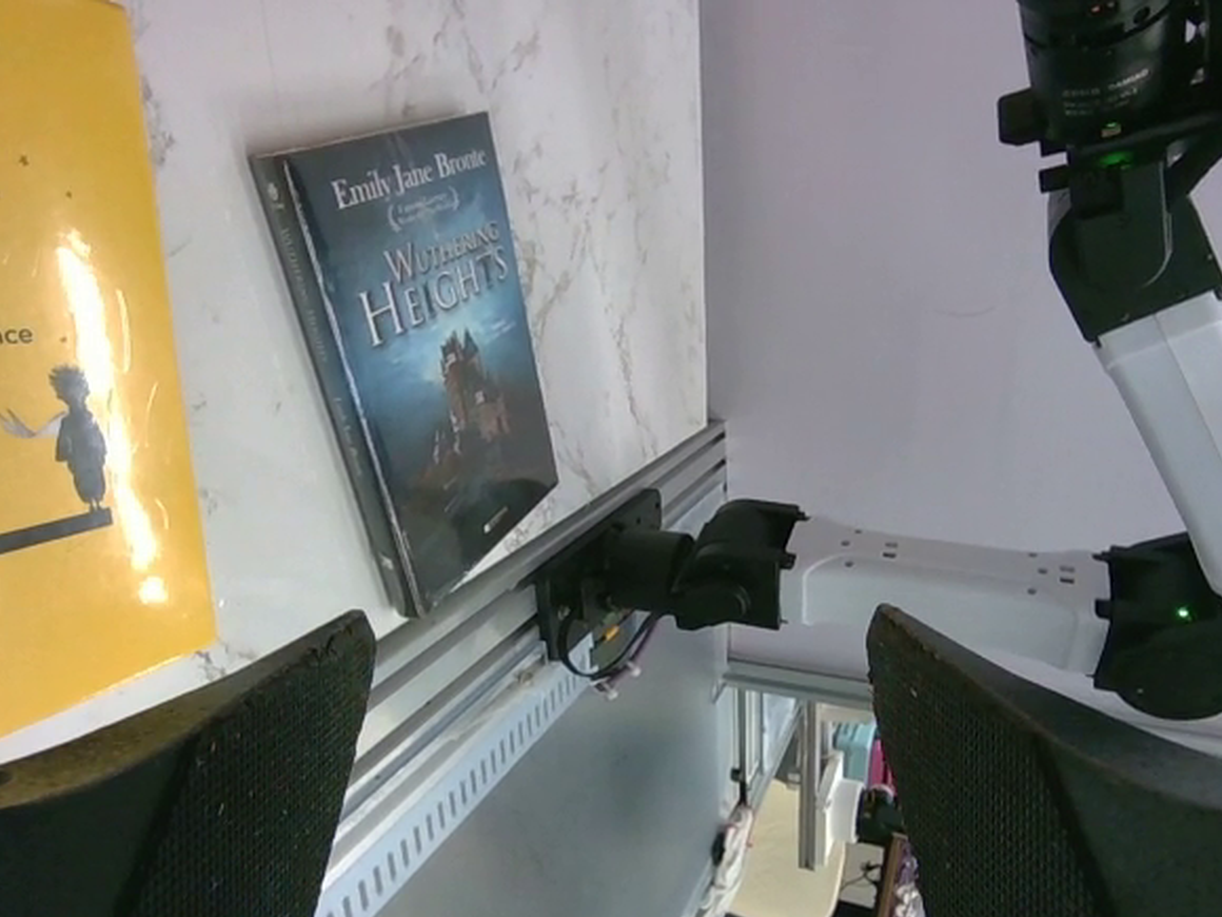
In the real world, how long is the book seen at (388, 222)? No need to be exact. ~21 centimetres.
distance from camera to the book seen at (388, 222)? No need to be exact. ~36 centimetres.
